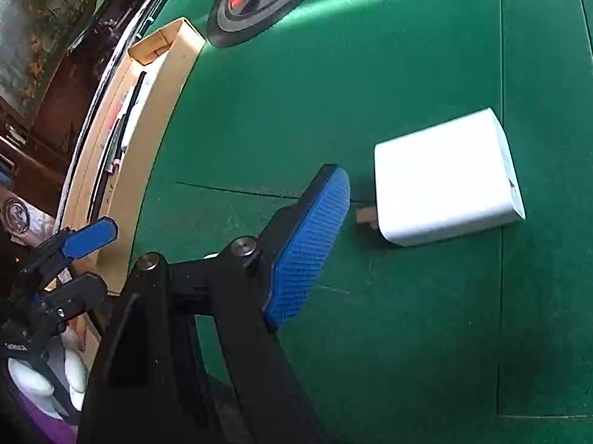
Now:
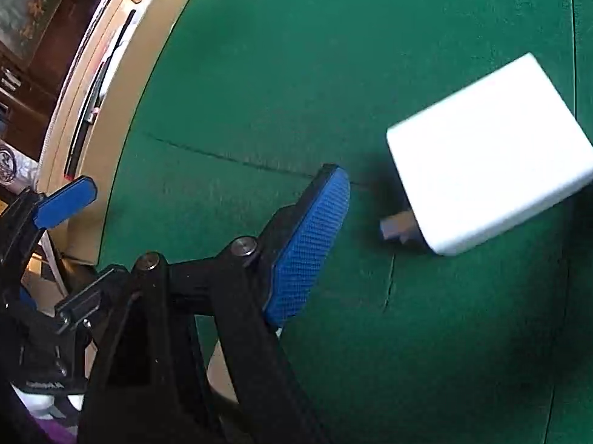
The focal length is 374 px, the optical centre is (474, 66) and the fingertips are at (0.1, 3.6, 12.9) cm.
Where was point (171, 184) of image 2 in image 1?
[191, 222]
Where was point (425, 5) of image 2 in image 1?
[391, 60]
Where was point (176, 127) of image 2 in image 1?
[193, 172]
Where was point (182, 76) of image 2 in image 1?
[195, 129]
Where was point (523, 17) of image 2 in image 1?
[469, 65]
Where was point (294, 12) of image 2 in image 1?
[287, 71]
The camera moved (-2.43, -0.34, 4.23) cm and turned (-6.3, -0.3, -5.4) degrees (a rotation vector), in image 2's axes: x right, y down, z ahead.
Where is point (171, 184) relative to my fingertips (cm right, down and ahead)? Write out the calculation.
In image 1: (191, 222)
Lens distortion: too large to triangulate
Depth ≈ 17.0 cm
Right of the camera ≈ -19.3 cm
Down from the camera ≈ 7.5 cm
Offset = (right, down, depth) - fingertips = (-19.3, 7.5, 17.0) - (0.1, 3.6, 12.9) = (-19.4, 3.9, 4.1) cm
Would the fingertips close on that exact spot? no
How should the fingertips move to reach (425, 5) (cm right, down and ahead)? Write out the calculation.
In image 1: (391, 60)
Lens distortion: small
Without the rotation = (391, 60) rotated by (6.3, 0.3, 5.4) degrees = (395, 11)
Disparity in x = 395 - 425 = -30 px
Pixels from centre = 395 - 474 = -79 px
Depth = (focal length * move right - pixels from centre * move ahead) / disparity = (374 * (-2.43) - (-79) * 4.23) / (-30) = (-908.82 - (-334.17)) / (-30) = -574.65 / (-30) = 19.2 cm
Right of the camera = (x - centre x) * depth / focal length = (425 - 474) * 19.2 / 374 = -2.5 cm
Down from the camera = (y - centre y) * depth / focal length = (5 - 66) * 19.2 / 374 = -3.1 cm
Offset = (right, down, depth) - fingertips = (-2.5, -3.1, 19.2) - (0.1, 3.6, 12.9) = (-2.6, -6.7, 6.3) cm
Would the fingertips close on that exact spot? no
